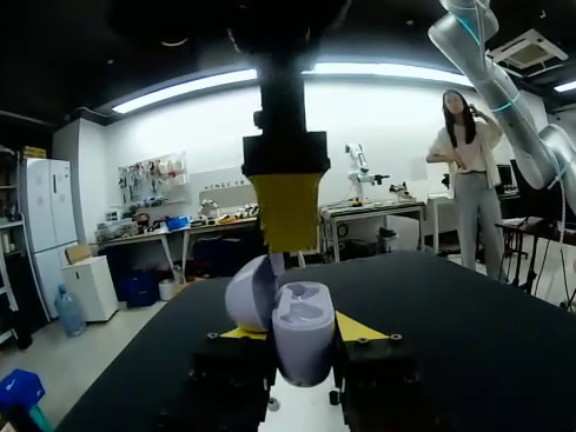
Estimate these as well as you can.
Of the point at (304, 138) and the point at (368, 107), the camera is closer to the point at (304, 138).
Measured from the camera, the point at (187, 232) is 2.57 meters away.
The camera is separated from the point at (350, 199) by 2.88 meters.
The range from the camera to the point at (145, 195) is 3.07 meters.
